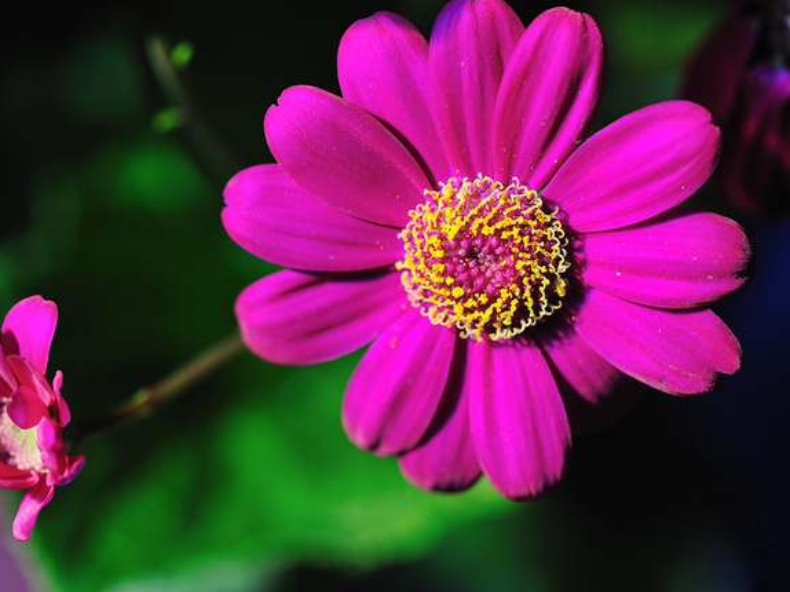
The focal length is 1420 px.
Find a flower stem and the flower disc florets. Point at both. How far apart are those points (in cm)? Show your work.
Flower stem: at (158, 391), depth ≈ 13.5 cm
Flower disc florets: at (485, 258), depth ≈ 12.9 cm
Difference across the image ≈ 3.3 cm
Depth difference = 13.5 - 12.9 = 0.6 cm
Total distance = √(difference across the image² + depth difference²) = √(3.3² + 0.6²) = 3.4 cm
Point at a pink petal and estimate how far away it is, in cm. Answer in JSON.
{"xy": [471, 76], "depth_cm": 11.9}
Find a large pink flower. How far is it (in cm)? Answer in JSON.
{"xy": [483, 242], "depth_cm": 12.8}
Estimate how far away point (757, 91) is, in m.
0.144
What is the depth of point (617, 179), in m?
0.119
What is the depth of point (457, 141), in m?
0.123
